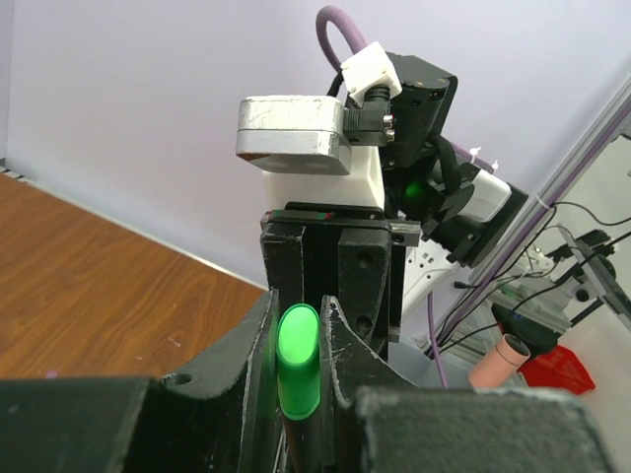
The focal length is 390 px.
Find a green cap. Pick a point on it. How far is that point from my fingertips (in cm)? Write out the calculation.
Where the fingertips would meet: pixel (300, 303), depth ≈ 14.8 cm
Green cap: pixel (299, 327), depth ≈ 12.8 cm
Ahead = object depth − fingertip depth = 12.8 − 14.8 = -2.0 cm
Right of the fingertips ≈ 0.1 cm
Down from the fingertips ≈ 0.5 cm
Straight-line distance = √(ahead² + right² + down²) = √((-2.0)² + 0.1² + 0.5²) = 2.1 cm
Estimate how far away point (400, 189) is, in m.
0.28
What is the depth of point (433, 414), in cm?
3.3
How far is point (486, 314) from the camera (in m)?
1.14
